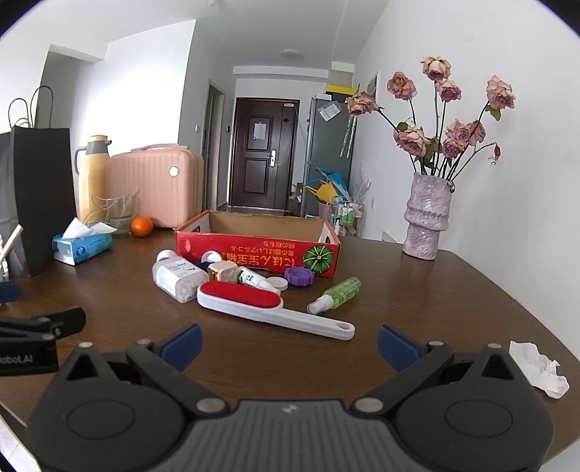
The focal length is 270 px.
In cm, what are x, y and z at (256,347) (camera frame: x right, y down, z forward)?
(-4.4, 10.6, 32.6)

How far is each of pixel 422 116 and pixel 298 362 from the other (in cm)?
139.5

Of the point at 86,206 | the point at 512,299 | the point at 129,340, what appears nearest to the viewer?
the point at 129,340

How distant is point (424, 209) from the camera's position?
26.82 inches

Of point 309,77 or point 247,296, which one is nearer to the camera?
point 247,296

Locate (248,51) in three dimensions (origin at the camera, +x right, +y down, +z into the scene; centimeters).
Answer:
(-67.5, -329.3, 323.2)

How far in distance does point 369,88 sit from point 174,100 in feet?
6.948

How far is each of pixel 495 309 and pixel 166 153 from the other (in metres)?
0.925

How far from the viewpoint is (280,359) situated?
0.308 metres

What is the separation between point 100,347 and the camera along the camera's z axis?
270mm

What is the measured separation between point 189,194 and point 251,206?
178.56 inches

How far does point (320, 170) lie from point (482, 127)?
2415mm

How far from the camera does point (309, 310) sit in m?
0.396

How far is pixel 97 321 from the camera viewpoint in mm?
315

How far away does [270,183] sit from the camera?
498.9 cm

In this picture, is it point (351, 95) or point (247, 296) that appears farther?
point (351, 95)

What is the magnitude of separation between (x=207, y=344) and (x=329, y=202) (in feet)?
8.664

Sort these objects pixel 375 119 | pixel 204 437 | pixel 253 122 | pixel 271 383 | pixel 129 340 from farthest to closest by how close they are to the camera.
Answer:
pixel 253 122
pixel 375 119
pixel 129 340
pixel 271 383
pixel 204 437

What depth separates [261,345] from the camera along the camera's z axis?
0.330 m

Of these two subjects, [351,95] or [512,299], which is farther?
[351,95]

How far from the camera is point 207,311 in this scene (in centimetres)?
38.8

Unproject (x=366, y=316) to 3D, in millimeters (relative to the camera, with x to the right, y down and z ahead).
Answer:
(122, 87, 419)

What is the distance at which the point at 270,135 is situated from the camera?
15.277 feet
